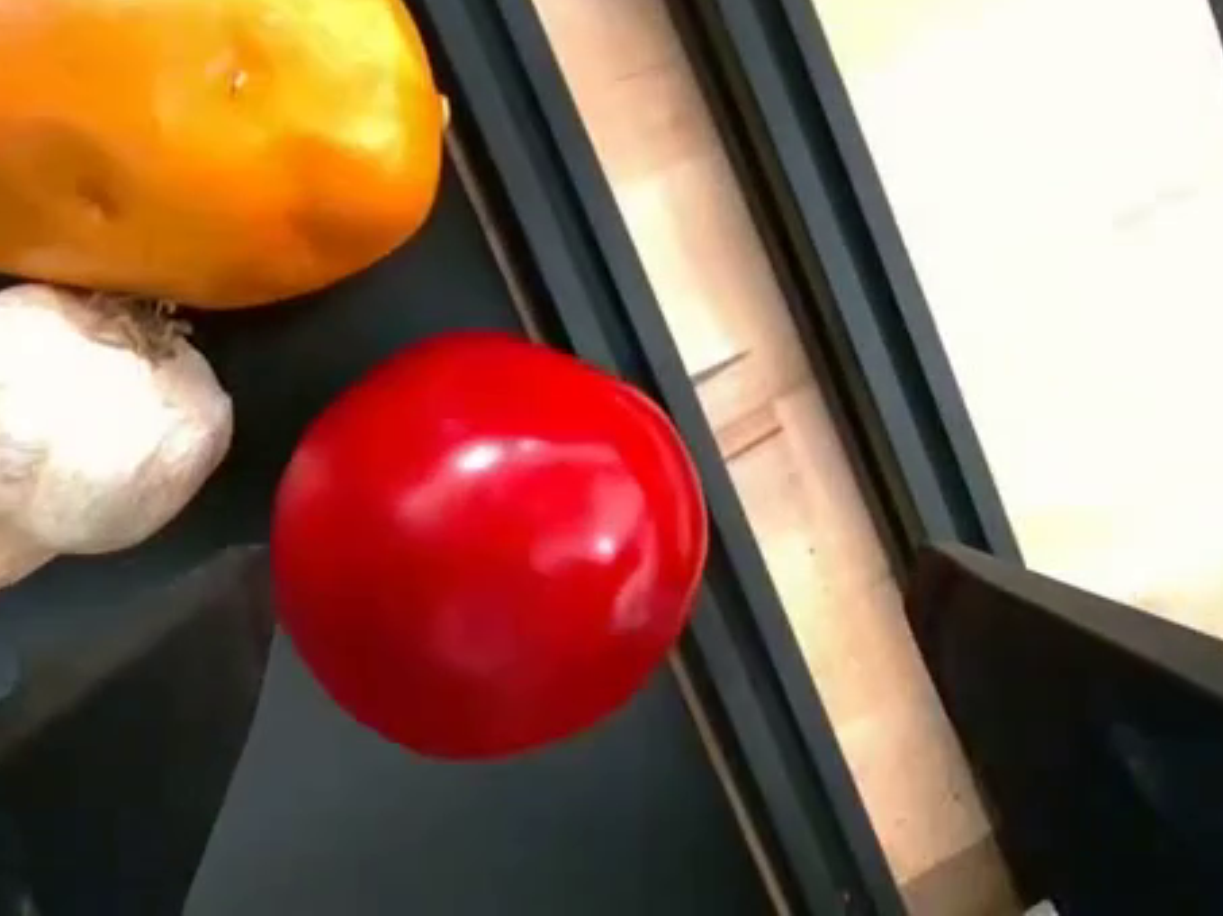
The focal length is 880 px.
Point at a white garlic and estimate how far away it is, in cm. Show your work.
Pixel: (71, 428)
Opposite edges: (3, 290), (104, 552)
Size in the image = √((104 - 3)² + (552 - 290)²) = 281 px
Physical size ≈ 4.6 cm
Depth = focal length · physical size / size in the image = 880 · 4.6 / 281 = 14.4 cm
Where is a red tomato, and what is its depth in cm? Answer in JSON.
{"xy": [487, 544], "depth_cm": 12.4}
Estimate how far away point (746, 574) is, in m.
0.185
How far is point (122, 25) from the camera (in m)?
0.118
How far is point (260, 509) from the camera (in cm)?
18.0
